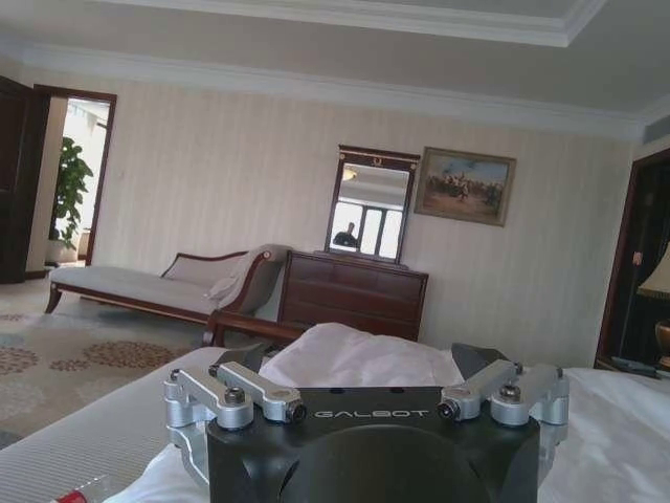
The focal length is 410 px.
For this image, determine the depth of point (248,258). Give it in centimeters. I'd estimate 314.4 cm.
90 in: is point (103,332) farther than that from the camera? yes
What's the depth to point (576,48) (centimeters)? Roughly 259.2 cm.
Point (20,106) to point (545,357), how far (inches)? Close to 206.4 in.
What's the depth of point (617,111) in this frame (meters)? It's roughly 3.364 m from the lens.
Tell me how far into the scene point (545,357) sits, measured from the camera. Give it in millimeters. Somewhere near 3462 mm.
